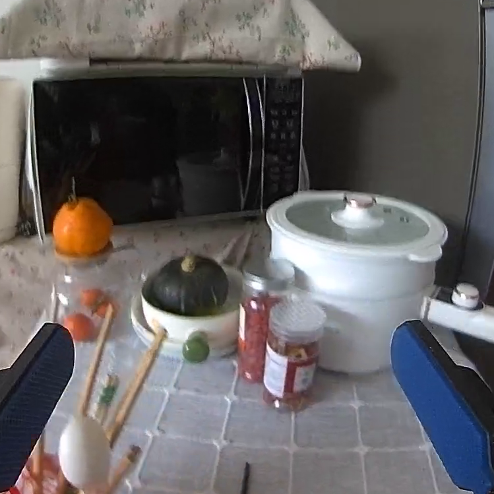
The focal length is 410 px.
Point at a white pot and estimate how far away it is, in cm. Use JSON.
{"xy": [365, 255], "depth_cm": 40.3}
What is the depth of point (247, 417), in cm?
40.5
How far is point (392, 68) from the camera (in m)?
0.696
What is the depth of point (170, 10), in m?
0.534
